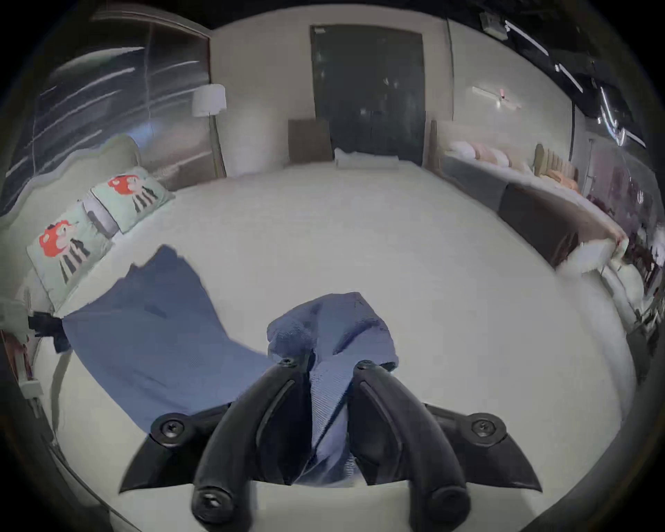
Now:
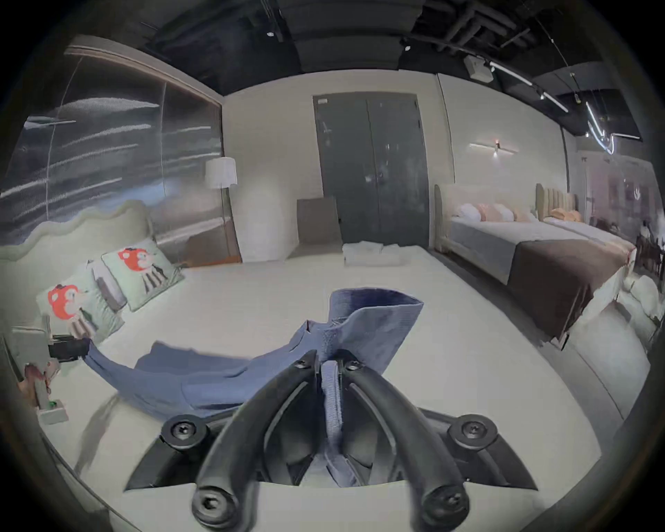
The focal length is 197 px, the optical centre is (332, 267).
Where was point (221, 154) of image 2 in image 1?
[209, 83]
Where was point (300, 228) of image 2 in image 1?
[291, 147]
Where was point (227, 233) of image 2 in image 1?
[214, 158]
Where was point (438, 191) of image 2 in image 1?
[435, 126]
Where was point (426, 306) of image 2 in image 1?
[416, 193]
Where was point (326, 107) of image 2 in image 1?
[323, 37]
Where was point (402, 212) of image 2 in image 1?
[396, 142]
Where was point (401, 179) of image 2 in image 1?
[398, 110]
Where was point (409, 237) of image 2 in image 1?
hidden
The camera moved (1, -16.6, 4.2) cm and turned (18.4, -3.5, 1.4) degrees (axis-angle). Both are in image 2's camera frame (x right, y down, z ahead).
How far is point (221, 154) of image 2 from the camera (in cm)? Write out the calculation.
In image 1: (209, 83)
Lens distortion: too large to triangulate
Depth by eye ≈ 225.5 cm
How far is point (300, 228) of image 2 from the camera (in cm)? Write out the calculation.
In image 1: (291, 147)
Lens distortion: too large to triangulate
Depth by eye ≈ 176.0 cm
